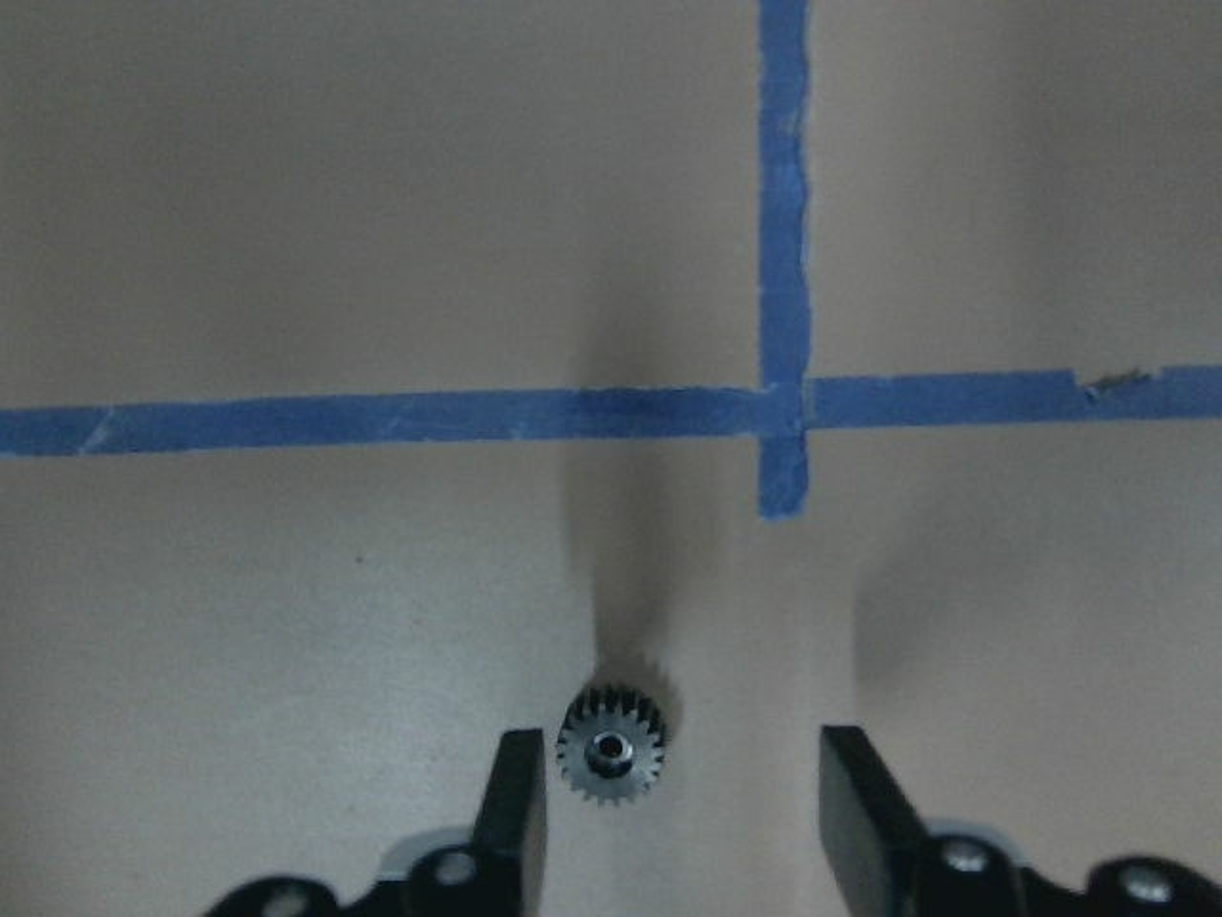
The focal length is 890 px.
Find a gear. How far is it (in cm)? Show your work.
Location: (613, 734)
Endpoints: (611, 688), (611, 799)
Span in pixels = 799 - 688 = 111 px
Actual span ≈ 2.2 cm
Depth = focal length * actual span / span in pixels = 890 * 2.2 / 111 = 17.6 cm
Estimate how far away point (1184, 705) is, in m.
0.178
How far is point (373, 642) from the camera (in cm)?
18.6
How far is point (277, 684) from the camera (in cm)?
18.9
